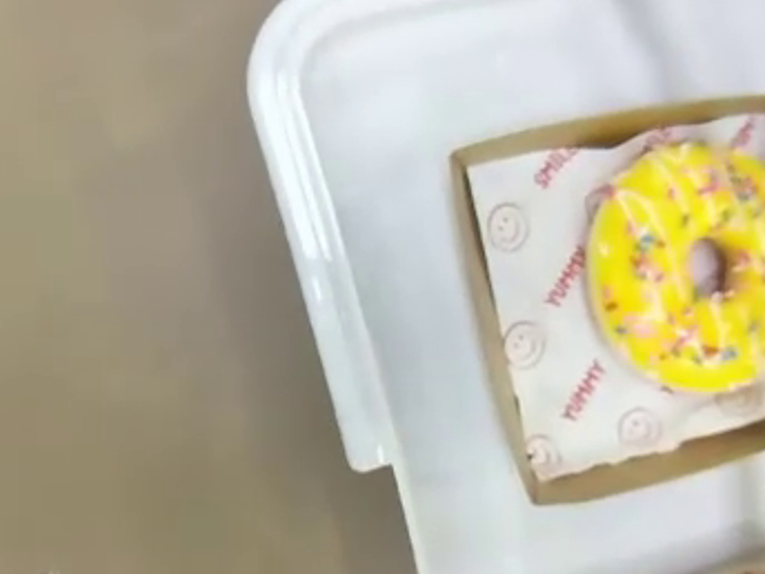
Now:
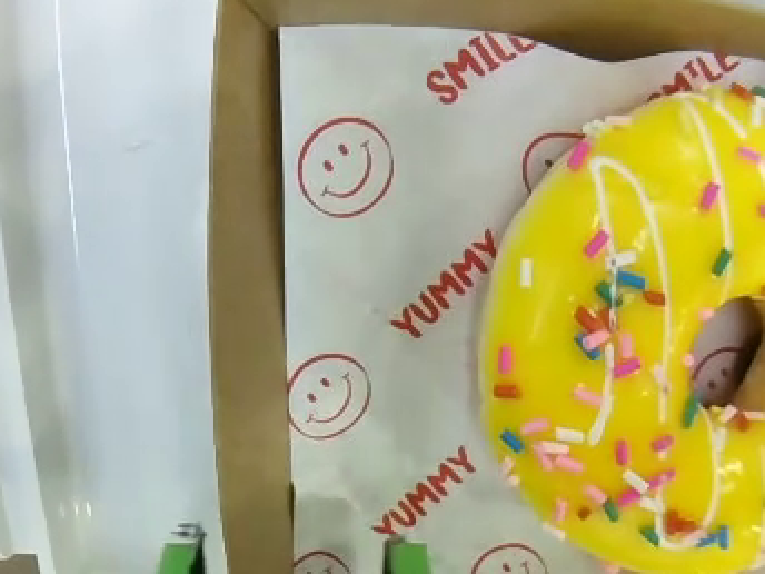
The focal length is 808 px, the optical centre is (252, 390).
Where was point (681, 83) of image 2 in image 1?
[647, 148]
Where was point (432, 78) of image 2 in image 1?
[536, 178]
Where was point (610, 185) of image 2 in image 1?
[627, 201]
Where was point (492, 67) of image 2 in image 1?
[561, 166]
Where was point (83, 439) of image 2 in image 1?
[401, 400]
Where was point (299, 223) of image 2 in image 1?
[493, 258]
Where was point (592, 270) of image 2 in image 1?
[631, 239]
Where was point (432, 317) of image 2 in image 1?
[563, 294]
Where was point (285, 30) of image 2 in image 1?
[469, 168]
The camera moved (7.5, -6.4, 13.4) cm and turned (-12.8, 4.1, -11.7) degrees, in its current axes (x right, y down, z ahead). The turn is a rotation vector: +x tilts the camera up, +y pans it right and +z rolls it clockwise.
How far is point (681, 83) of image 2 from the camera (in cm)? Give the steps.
Match in image 1: (647, 148)
Lens distortion: too large to triangulate
Depth ≈ 12.6 cm
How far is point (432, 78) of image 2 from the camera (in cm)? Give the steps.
Match in image 1: (536, 178)
Lens distortion: too large to triangulate
Depth ≈ 13.3 cm
